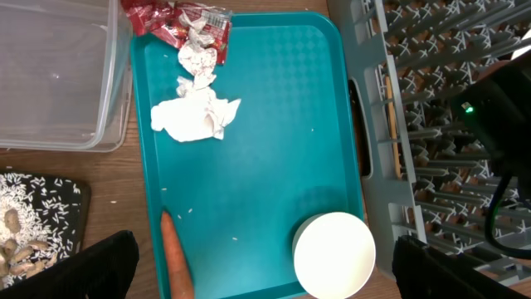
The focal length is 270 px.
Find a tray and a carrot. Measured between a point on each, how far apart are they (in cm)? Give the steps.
Tray: pixel (241, 186), depth ≈ 38.6 cm
Carrot: pixel (177, 258), depth ≈ 35.0 cm
Difference in the image plane ≈ 12.0 cm
Depth difference = 38.6 − 35.0 = 3.6 cm
Straight-line distance = √(difference in the image plane² + depth difference²) = √(12.0² + 3.6²) = 12.5 cm
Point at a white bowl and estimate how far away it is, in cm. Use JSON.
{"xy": [334, 248], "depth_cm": 36.3}
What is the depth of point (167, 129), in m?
0.354
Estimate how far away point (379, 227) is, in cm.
40.1
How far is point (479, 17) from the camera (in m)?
0.429
